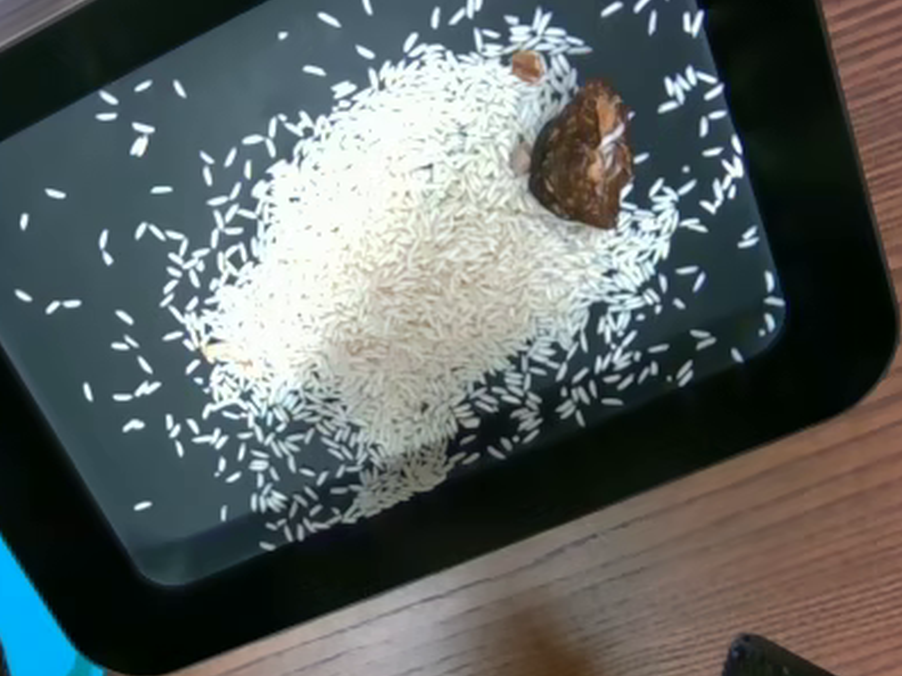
Weighing the small brown food scrap at <581, 146> against the black tray at <146, 624> for camera distance, the nearer is the small brown food scrap.
The width across the small brown food scrap at <581, 146> works out to 1 in.
